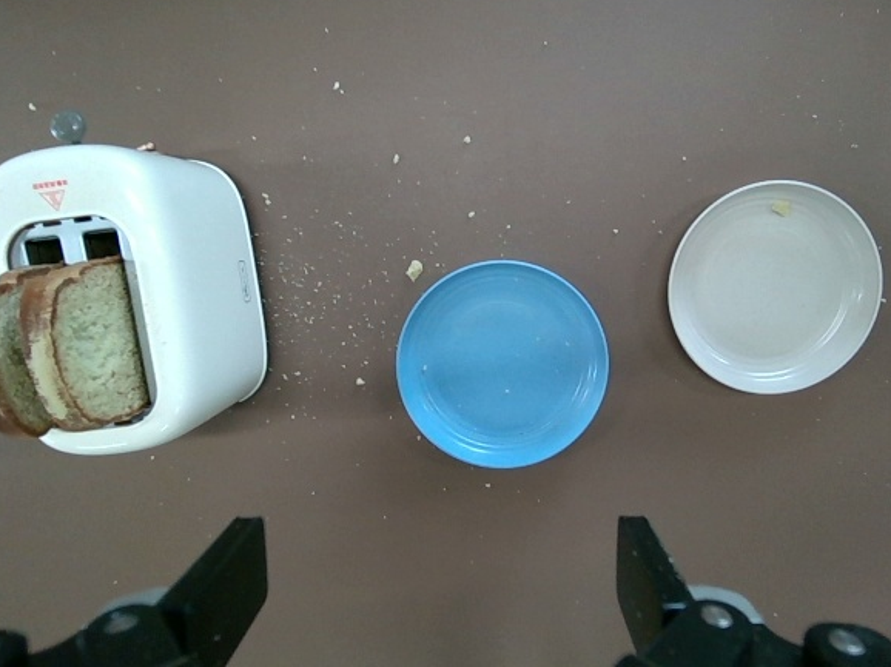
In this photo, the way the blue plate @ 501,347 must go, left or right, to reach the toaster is left.
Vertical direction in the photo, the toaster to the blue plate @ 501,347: down.
